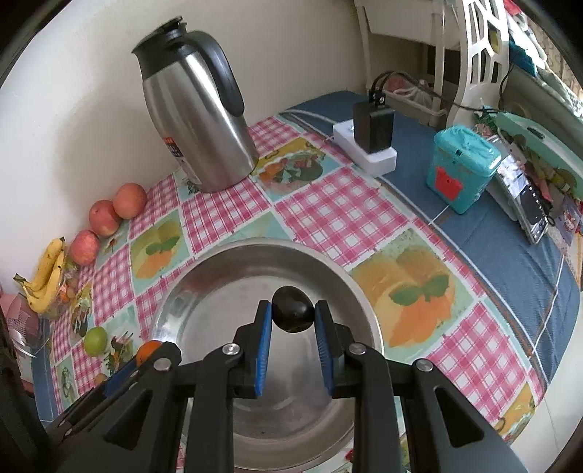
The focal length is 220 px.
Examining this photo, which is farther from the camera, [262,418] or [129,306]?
[129,306]

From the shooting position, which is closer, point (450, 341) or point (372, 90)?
point (450, 341)

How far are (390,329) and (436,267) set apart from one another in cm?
8.7

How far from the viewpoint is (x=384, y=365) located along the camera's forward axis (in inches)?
2.58

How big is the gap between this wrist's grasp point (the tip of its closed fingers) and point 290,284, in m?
0.102

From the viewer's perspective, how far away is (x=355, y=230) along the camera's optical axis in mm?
251

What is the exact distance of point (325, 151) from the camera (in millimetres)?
329

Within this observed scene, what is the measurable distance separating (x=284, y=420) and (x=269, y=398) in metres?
0.027

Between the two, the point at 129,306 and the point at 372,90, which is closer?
the point at 372,90

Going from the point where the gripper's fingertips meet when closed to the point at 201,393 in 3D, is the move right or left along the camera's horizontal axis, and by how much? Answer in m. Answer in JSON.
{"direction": "left", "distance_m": 0.028}

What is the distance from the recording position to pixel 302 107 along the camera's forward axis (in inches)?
16.98

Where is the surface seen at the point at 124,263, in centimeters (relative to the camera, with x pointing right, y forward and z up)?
(-28.8, 31.0, -2.3)

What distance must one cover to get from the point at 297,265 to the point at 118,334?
0.295 meters

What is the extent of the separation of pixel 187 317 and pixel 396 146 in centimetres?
39.5

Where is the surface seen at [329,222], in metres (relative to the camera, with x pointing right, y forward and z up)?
(0.047, 0.264, 0.033)

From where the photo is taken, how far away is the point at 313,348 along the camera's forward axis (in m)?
0.198

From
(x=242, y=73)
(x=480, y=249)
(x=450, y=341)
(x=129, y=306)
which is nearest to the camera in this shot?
(x=450, y=341)

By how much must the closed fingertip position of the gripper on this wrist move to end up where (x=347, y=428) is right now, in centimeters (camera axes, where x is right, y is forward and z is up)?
(4.4, 0.1, -10.4)

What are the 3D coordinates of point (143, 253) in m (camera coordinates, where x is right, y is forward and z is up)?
(-0.241, 0.310, -0.004)

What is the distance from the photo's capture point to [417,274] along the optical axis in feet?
0.685

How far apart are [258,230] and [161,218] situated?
0.200 m

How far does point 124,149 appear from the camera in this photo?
32.2 centimetres

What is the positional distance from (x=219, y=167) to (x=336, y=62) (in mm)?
404

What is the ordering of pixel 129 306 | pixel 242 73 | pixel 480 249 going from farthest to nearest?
pixel 242 73
pixel 129 306
pixel 480 249

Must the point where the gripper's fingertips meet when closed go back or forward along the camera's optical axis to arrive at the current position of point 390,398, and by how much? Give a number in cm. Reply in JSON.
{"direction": "back", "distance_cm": 7.9}

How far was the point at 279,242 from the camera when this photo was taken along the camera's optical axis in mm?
225

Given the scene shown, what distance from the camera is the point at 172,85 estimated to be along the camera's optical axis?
0.199 m
